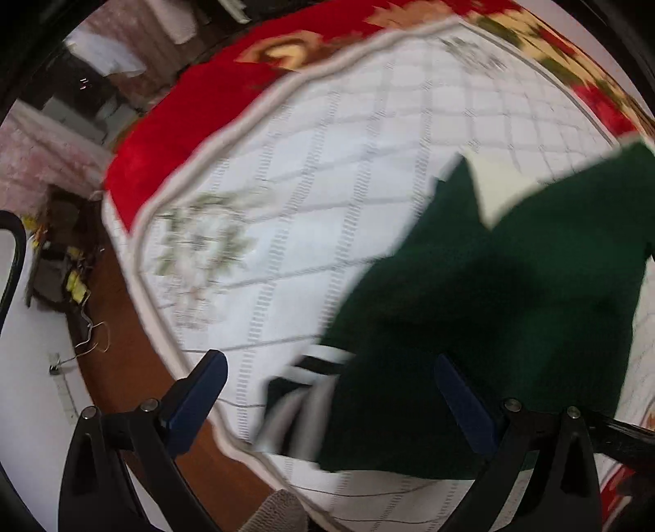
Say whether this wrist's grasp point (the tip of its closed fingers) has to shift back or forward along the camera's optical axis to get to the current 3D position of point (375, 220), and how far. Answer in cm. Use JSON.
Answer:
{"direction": "forward", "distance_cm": 8.3}

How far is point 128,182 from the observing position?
0.293 meters

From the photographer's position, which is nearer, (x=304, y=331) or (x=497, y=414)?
(x=497, y=414)

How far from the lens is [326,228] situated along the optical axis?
0.730ft

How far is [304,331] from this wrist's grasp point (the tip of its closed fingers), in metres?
0.079

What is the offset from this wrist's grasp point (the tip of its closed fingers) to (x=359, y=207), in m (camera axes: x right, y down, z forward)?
(0.026, -0.101, 0.090)

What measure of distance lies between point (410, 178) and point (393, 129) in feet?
0.224

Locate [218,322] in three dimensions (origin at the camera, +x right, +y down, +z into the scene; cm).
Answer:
(-11.1, 4.3, 22.5)

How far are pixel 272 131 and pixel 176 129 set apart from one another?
18.9 centimetres

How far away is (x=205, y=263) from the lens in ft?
0.785

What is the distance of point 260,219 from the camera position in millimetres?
238

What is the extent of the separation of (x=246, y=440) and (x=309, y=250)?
8.14 inches

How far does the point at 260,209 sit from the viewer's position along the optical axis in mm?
240

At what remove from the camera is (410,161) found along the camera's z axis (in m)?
0.218

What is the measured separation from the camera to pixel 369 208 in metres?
0.218

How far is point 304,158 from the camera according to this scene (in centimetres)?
24.3

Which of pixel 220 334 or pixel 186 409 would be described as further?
pixel 220 334

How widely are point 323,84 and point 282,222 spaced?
0.209 meters

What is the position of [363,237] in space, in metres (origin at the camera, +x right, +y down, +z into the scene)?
(0.028, -0.036, 0.213)

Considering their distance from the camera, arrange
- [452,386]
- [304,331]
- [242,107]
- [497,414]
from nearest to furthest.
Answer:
1. [497,414]
2. [452,386]
3. [304,331]
4. [242,107]

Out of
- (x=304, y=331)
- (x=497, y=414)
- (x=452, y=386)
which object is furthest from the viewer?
(x=304, y=331)

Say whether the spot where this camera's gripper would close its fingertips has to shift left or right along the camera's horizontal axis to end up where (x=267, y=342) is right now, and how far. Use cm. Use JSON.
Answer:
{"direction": "left", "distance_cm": 5.6}

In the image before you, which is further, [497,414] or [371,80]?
[371,80]

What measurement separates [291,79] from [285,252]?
0.248 m

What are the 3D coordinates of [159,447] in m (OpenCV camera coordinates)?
(-0.045, 0.044, 0.042)

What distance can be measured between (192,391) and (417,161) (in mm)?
252

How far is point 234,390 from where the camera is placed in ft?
0.700
